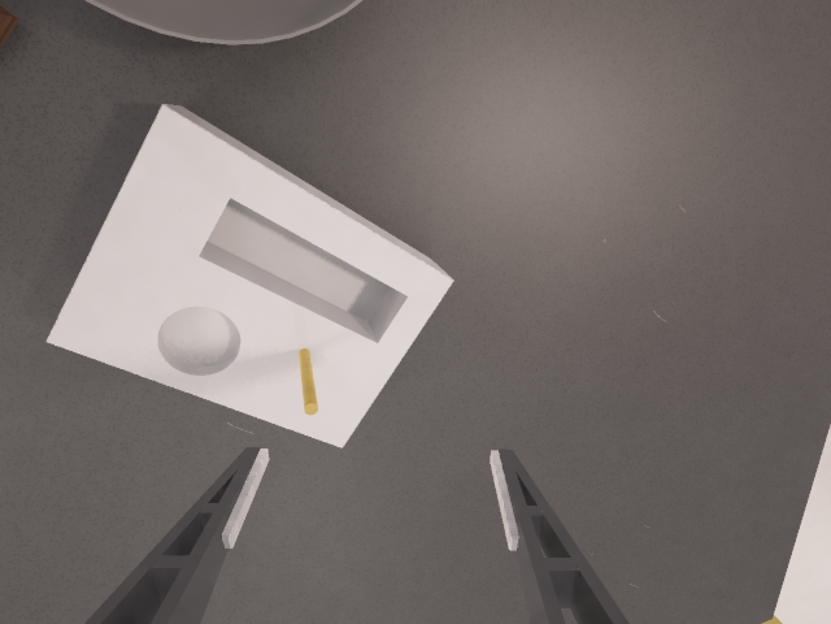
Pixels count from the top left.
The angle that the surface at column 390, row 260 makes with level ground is 0°.
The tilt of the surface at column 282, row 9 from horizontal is 53°.
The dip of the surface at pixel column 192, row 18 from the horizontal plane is 58°.
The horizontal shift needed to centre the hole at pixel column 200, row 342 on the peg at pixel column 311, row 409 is 1.8 inches.
